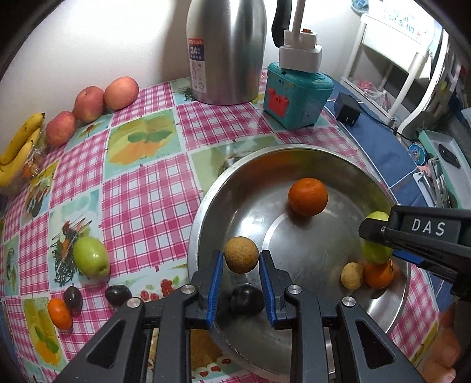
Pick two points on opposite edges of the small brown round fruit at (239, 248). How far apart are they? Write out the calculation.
Actual span ~ 2.5 cm
Edges: (236, 236), (246, 272)
Span in pixels = sqrt((246 - 236)**2 + (272 - 236)**2) = 37 px
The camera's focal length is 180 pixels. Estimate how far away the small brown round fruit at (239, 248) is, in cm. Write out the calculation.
Depth = focal length * actual span / span in pixels = 180 * 2.5 / 37 = 12.2 cm
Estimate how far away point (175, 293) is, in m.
0.072
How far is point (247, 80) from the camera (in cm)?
24.0
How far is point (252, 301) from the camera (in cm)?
12.7
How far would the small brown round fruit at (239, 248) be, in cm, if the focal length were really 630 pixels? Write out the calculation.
Depth = focal length * actual span / span in pixels = 630 * 2.5 / 37 = 42.6 cm
